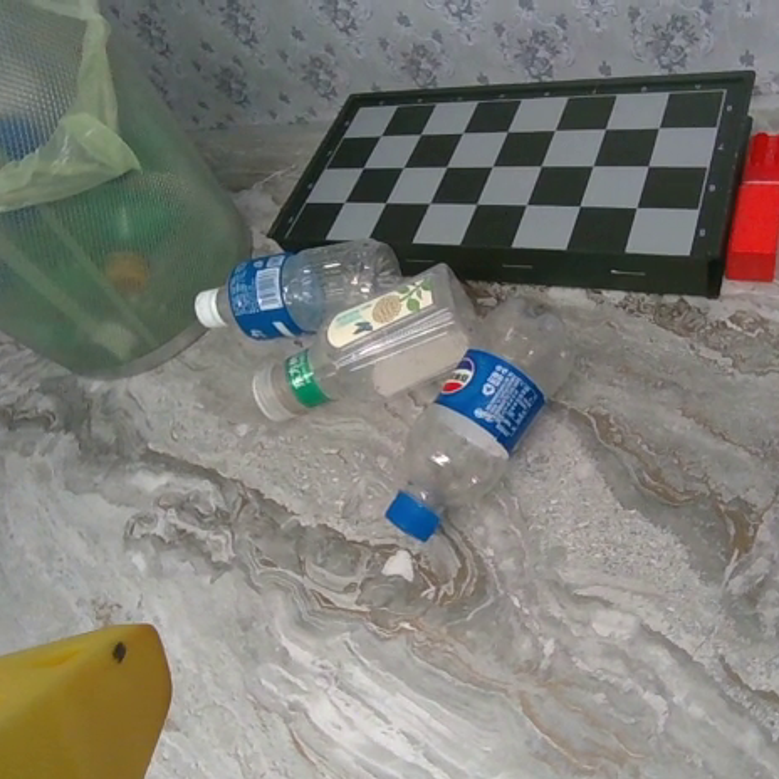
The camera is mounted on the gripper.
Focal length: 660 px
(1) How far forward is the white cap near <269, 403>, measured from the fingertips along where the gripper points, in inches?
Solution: 14
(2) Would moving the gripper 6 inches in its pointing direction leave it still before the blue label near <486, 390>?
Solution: Yep
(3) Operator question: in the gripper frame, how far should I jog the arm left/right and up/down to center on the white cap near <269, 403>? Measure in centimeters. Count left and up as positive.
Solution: (+15, -12)
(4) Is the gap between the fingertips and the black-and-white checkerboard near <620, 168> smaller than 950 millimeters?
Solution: Yep
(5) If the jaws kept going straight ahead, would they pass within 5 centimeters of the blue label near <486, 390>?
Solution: Nope
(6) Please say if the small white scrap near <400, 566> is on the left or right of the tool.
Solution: left
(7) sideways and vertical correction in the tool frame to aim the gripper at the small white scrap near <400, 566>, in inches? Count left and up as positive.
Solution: (+2, -7)
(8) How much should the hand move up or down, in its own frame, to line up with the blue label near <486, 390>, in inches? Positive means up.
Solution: -3
